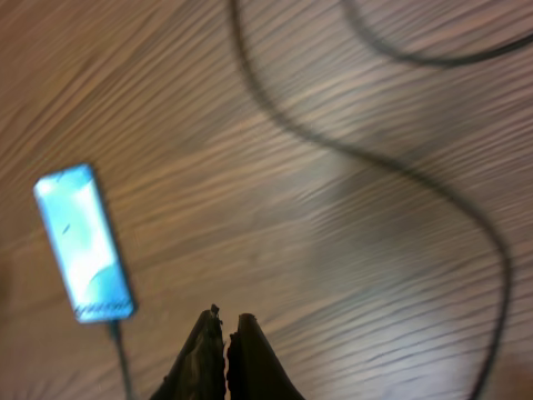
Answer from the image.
Estimate the physical length of the phone from the picture.
15.9cm

